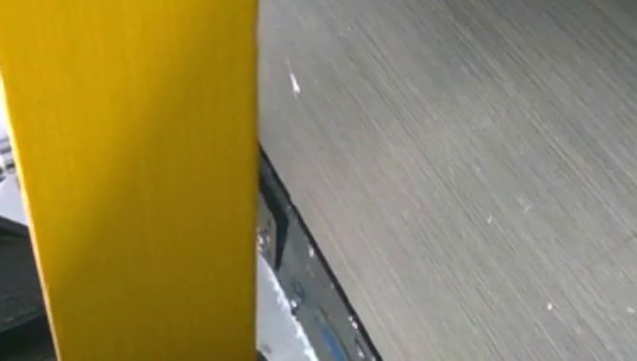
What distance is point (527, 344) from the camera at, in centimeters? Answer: 25.9 cm.
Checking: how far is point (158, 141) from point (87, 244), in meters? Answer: 0.013 m.
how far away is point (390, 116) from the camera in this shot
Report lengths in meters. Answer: 0.294 m.
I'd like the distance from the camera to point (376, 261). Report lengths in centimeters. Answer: 36.9 cm.
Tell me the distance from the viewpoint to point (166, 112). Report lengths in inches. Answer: 2.6 in.
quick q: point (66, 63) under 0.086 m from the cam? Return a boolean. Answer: True
